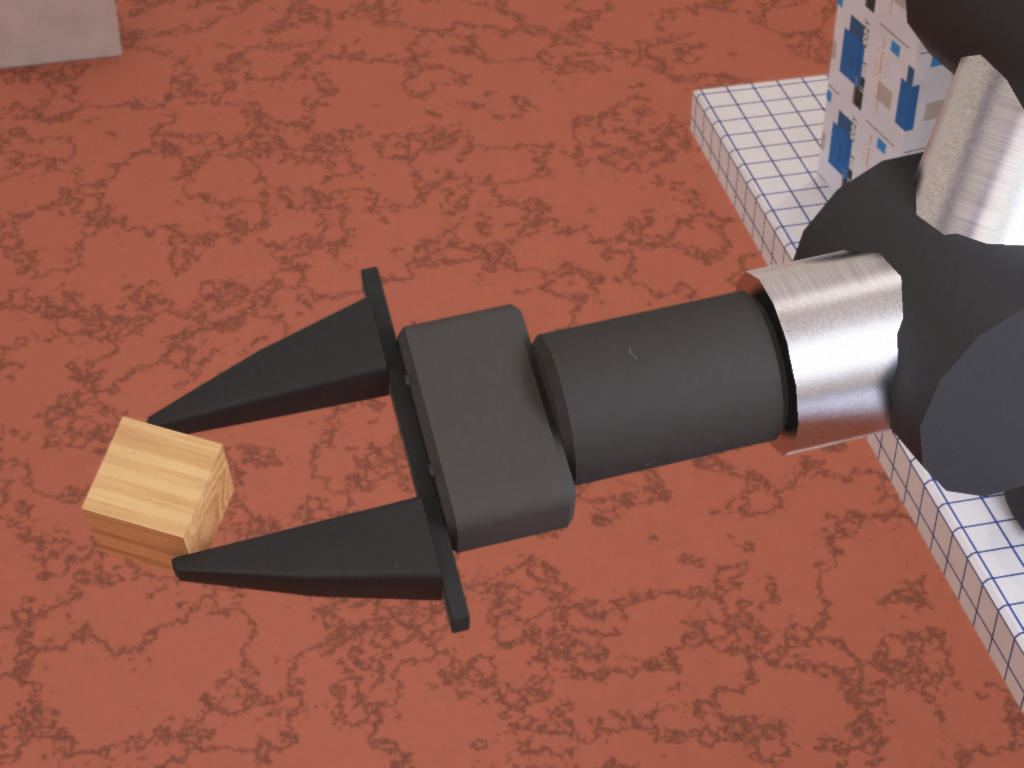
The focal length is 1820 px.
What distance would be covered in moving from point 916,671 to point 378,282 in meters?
1.352

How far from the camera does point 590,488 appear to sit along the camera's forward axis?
6.791 feet

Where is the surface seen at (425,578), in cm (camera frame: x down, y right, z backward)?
(6.1, -2.7, -57.0)

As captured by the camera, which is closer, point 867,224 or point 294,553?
point 294,553

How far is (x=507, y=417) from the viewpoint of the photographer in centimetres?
59.2

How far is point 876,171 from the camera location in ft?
2.072

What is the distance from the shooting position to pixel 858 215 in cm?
62.3

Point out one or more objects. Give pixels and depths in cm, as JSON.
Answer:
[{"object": "block", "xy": [158, 494], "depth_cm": 57.4}]

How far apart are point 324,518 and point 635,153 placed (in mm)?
856

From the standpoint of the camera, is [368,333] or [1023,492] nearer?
[368,333]

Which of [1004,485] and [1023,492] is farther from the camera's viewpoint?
[1023,492]

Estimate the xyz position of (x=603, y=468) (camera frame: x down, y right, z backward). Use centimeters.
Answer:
(2.8, 3.0, -59.7)

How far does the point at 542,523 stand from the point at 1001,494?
0.972 feet

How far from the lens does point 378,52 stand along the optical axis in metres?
2.857

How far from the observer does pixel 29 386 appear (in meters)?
2.216

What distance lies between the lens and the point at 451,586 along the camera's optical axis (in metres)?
0.573

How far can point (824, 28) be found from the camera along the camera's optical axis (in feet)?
9.554

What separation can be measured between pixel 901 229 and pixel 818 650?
132.2 centimetres
